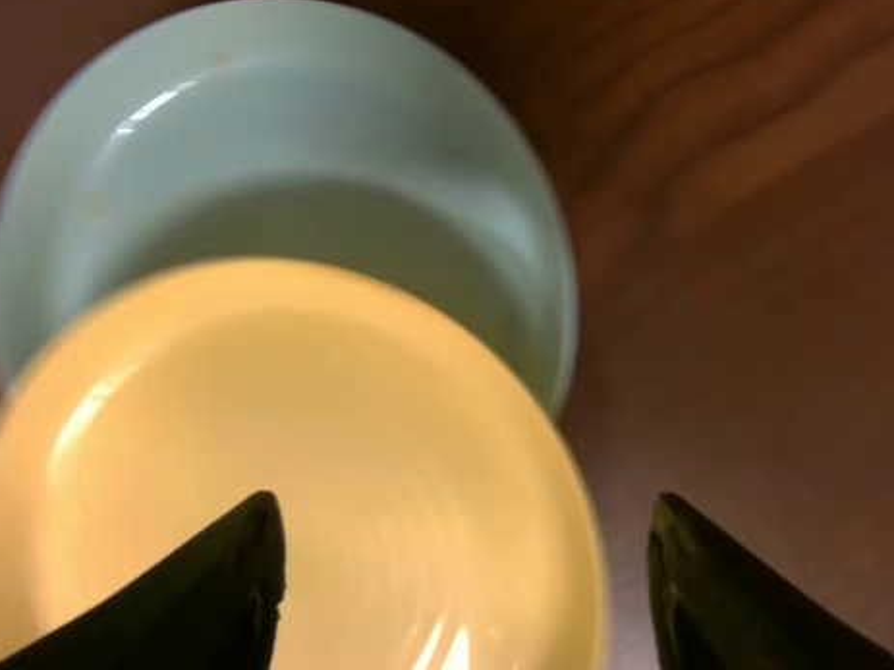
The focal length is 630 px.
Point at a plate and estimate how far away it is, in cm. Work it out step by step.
Position in the image: (273, 130)
Endpoints: (5, 187), (556, 210)
Size in pixels = √((556 − 5)² + (210 − 187)²) = 551 px
True size ≈ 18.1 cm
Distance from the camera = focal length × true size / size in pixels = 630 × 18.1 / 551 = 20.7 cm
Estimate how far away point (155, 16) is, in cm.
22.1
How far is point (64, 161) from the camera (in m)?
0.210
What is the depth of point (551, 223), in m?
0.199
